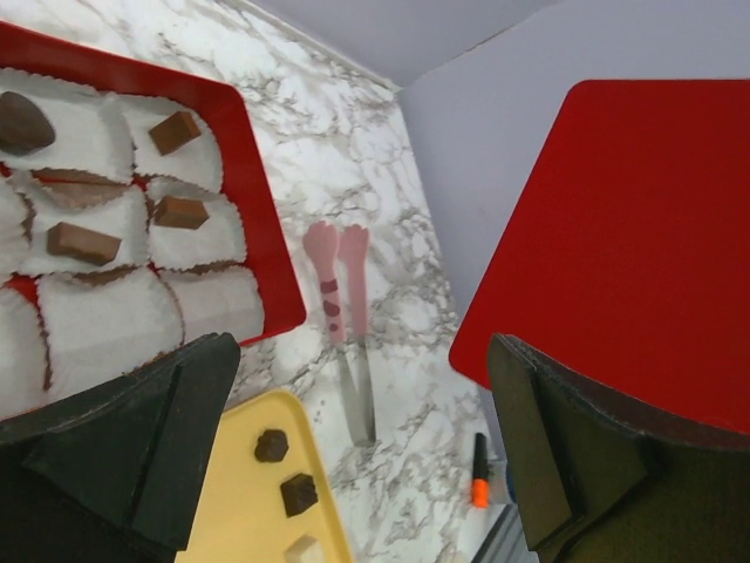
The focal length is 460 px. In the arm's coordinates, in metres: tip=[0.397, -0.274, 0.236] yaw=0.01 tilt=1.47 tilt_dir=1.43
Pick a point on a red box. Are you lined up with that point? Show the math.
Red box: at (29, 52)
Going straight down, the gripper lands at: (54, 429)
Offset right in the picture ≈ -0.093 m
Offset up in the picture ≈ 0.185 m
Picture right, in the arm's axes = (cos(yaw), sin(yaw)) = (cos(0.01), sin(0.01)) = (1.000, 0.010)
Picture up, in the arm's axes = (-sin(yaw), cos(yaw)) = (-0.010, 1.000)
Move = offset right · picture right + offset up · picture up = -0.093 · (1.000, 0.010) + 0.185 · (-0.010, 1.000) = (-0.095, 0.184) m
Goal = tip + move = (0.397, -0.274) + (-0.095, 0.184) = (0.302, -0.090) m
Distance to move = √((-0.095)² + 0.184²) = 0.207 m
Lined up (within 0.02 m)? 0.207 ≥ 0.02, so no
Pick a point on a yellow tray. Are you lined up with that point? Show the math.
Yellow tray: at (243, 524)
Going straight down, the gripper lands at: (54, 429)
Offset right in the picture ≈ 0.144 m
Offset up in the picture ≈ -0.043 m
Picture right, in the arm's axes = (cos(yaw), sin(yaw)) = (cos(0.01), sin(0.01)) = (1.000, 0.010)
Picture up, in the arm's axes = (-sin(yaw), cos(yaw)) = (-0.010, 1.000)
Move = offset right · picture right + offset up · picture up = 0.144 · (1.000, 0.010) + (-0.043) · (-0.010, 1.000) = (0.144, -0.042) m
Goal = tip + move = (0.397, -0.274) + (0.144, -0.042) = (0.541, -0.316) m
Distance to move = √(0.144² + (-0.042)²) = 0.150 m
Lined up (within 0.02 m)? 0.150 ≥ 0.02, so no
